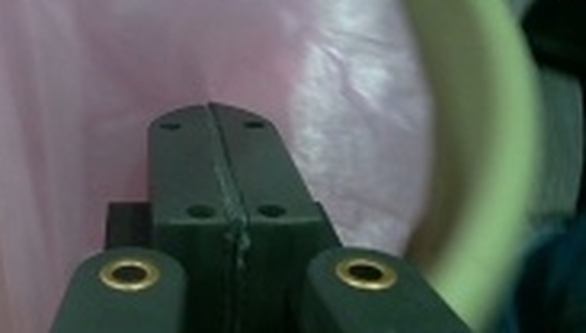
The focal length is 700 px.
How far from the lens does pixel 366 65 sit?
0.527 feet

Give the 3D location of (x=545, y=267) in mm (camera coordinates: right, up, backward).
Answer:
(124, -51, -385)

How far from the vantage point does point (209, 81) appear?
15.6cm

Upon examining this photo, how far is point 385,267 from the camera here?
79mm

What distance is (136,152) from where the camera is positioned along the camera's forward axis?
0.512 ft

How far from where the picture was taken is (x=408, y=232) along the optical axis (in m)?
0.15

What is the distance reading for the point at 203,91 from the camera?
0.512 ft

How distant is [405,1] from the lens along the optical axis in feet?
0.63

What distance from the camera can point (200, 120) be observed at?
13.0 cm

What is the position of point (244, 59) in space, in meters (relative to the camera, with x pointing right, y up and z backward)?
(-0.011, 0.024, -0.157)

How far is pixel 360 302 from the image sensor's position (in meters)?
0.07
